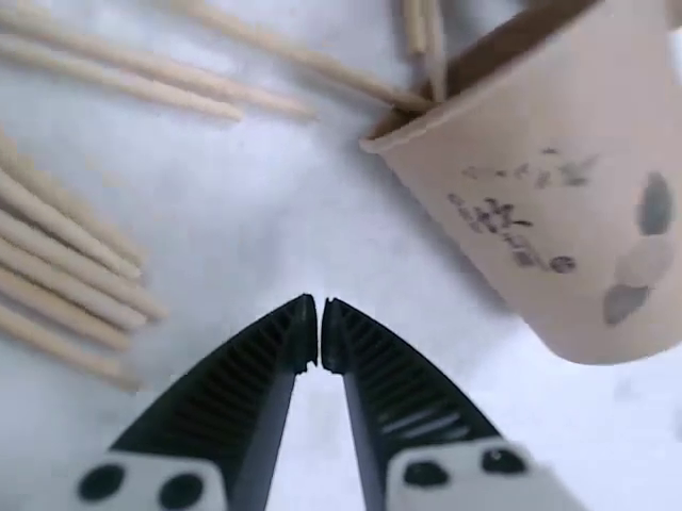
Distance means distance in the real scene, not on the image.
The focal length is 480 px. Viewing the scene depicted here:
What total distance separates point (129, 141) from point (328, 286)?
0.08 metres

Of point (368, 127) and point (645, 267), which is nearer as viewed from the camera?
point (645, 267)

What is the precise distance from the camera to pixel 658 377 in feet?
0.62

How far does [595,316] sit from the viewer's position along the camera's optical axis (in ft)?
0.43

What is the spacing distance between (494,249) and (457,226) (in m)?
0.01

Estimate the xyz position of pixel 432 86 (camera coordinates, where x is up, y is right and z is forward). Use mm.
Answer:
(61, 29, 173)

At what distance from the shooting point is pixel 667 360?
19.2 centimetres

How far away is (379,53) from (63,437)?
0.16 m

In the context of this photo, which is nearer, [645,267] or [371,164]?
[645,267]

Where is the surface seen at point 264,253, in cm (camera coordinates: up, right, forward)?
(0.1, -2.8, 15.4)

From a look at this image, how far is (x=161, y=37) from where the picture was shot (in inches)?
5.93

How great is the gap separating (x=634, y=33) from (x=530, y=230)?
0.152 feet

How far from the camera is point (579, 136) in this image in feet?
0.34

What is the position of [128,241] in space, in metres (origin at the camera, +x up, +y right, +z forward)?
(0.004, -0.066, 0.143)

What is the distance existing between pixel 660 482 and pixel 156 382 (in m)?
0.19

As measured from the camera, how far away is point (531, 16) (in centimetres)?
15.3

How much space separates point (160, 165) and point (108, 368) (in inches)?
2.44

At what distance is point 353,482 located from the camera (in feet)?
0.51

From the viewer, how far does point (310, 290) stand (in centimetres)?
15.7

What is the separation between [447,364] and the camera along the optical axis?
16.8cm
